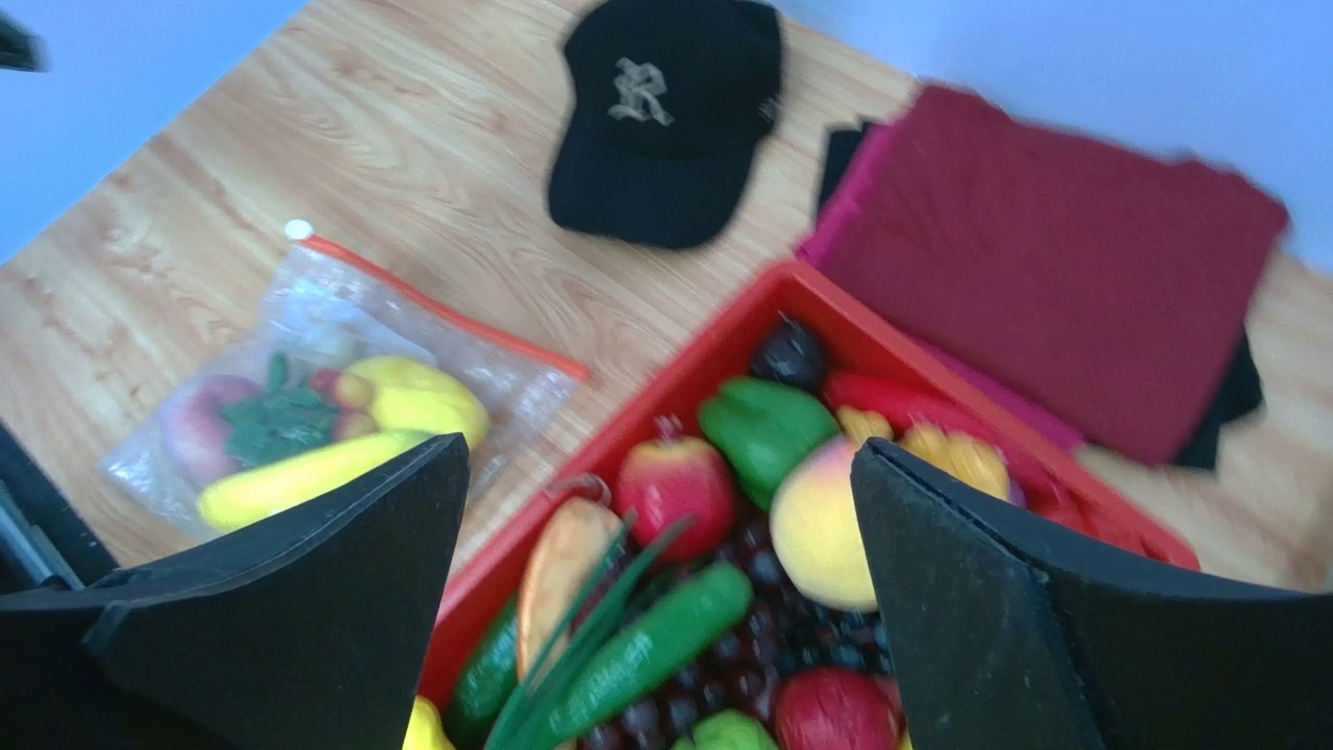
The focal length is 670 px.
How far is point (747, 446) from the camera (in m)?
0.402
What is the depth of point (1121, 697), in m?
0.062
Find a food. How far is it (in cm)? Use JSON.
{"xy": [673, 482], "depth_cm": 39.4}
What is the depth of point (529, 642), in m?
0.374
